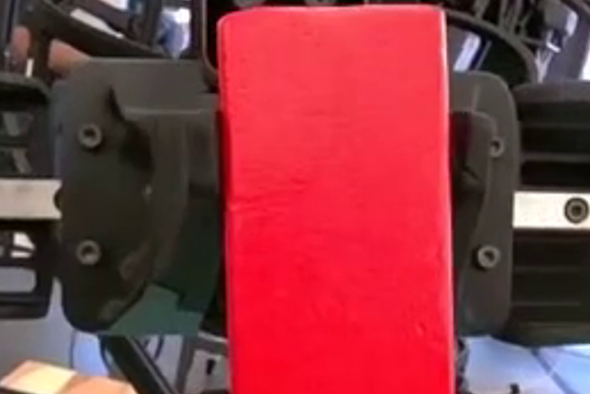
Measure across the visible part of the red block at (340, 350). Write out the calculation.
True size ≈ 2.8 cm
Edge pixels: (230, 353), (451, 347)
Apparent size = √((451 - 230)² + (353 - 347)²) = 221 px
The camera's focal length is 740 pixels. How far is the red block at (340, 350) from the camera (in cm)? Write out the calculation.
Distance from the camera = focal length × true size / apparent size = 740 × 2.8 / 221 = 9.4 cm
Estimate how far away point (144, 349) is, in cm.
55.3
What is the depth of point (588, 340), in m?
0.18
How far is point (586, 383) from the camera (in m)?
3.94
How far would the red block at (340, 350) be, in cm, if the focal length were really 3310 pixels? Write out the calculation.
Distance from the camera = focal length × true size / apparent size = 3310 × 2.8 / 221 = 41.9 cm
